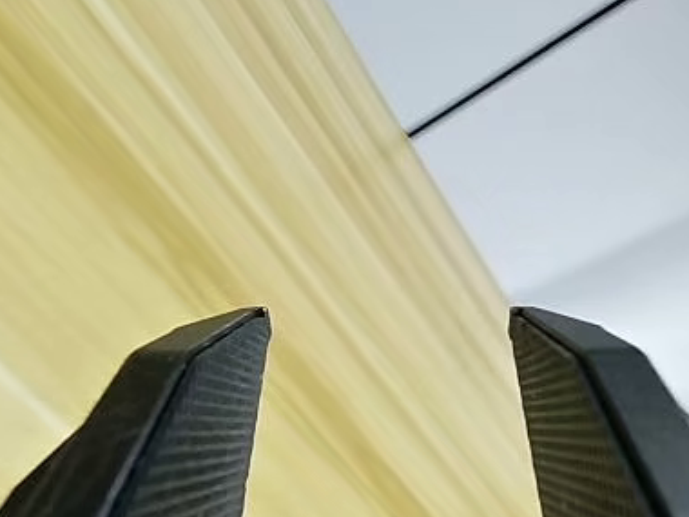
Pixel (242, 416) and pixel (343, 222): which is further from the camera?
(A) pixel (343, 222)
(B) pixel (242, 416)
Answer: A
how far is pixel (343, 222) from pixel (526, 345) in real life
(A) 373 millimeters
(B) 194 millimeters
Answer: A
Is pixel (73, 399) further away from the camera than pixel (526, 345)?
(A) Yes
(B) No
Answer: A
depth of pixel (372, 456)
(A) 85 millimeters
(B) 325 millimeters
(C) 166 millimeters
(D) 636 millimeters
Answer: B
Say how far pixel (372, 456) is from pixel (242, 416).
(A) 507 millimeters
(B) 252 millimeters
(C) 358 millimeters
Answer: B
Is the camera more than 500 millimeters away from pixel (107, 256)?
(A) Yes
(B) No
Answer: B
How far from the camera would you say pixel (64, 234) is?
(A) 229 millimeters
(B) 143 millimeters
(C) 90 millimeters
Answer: A
